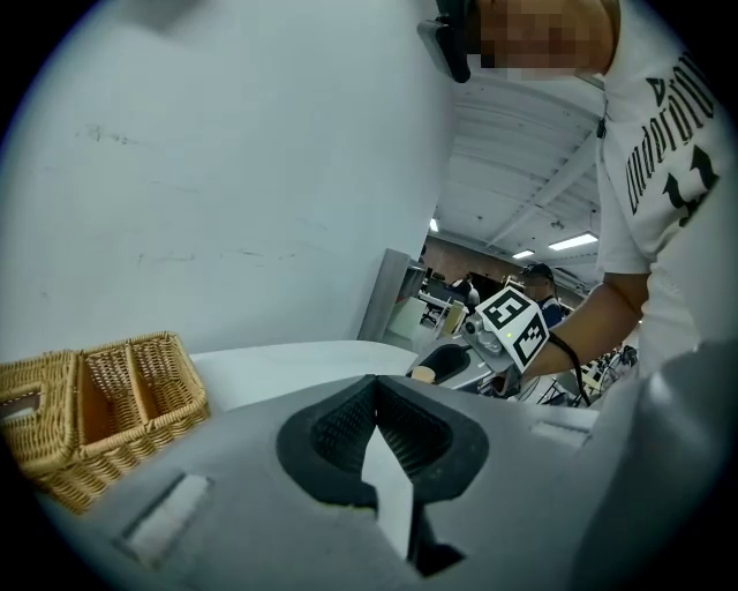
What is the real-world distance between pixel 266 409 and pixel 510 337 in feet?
0.732

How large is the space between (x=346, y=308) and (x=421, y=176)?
3.190 feet

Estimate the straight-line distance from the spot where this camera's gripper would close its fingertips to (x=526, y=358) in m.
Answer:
0.187

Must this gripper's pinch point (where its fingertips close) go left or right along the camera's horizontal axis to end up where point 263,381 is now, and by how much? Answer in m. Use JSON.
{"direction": "left", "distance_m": 0.192}

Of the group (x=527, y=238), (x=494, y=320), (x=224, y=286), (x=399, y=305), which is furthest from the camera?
(x=527, y=238)

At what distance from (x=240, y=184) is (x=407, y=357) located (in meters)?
0.602

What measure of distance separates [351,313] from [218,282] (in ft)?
1.990

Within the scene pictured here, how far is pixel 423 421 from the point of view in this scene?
0.065 m

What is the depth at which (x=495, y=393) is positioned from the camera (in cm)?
20.1

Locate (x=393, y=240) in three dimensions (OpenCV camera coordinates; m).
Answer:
(0.131, -0.307, 0.977)

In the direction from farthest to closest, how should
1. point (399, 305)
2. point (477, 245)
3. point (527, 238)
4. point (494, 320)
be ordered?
1. point (477, 245)
2. point (527, 238)
3. point (399, 305)
4. point (494, 320)

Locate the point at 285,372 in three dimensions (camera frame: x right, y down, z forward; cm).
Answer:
(-16.2, 14.9, 29.4)

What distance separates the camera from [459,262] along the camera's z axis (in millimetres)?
4545

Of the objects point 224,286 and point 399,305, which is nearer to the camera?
point 224,286

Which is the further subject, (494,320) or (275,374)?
(275,374)

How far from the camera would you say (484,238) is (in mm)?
4153

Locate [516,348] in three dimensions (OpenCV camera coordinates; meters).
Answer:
(0.161, 0.061, 0.156)

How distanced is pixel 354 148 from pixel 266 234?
0.361m

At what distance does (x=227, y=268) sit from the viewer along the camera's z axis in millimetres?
269

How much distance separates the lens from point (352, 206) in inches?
20.87

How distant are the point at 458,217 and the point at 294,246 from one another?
4.470 meters

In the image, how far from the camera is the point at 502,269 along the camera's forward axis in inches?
165.08

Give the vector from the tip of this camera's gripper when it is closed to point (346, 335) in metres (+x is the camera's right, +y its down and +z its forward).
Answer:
(-0.135, 0.161, 0.767)

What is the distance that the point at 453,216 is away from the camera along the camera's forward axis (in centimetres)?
386.3

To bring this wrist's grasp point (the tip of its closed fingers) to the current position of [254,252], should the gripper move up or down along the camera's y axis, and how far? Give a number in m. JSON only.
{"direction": "up", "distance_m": 0.137}

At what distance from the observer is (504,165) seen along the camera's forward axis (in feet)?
5.264

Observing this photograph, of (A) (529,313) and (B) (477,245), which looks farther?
(B) (477,245)
